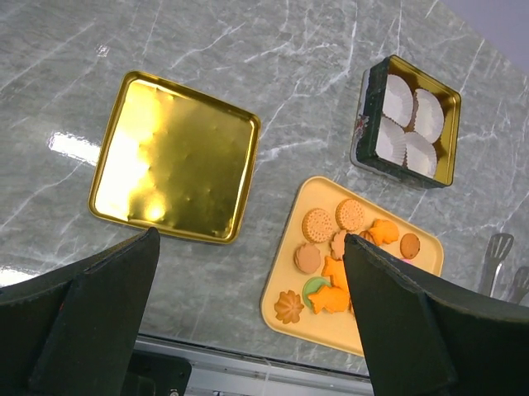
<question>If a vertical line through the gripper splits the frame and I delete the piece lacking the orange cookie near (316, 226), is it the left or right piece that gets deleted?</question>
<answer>left</answer>
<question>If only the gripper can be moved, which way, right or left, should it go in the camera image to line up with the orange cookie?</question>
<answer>right</answer>
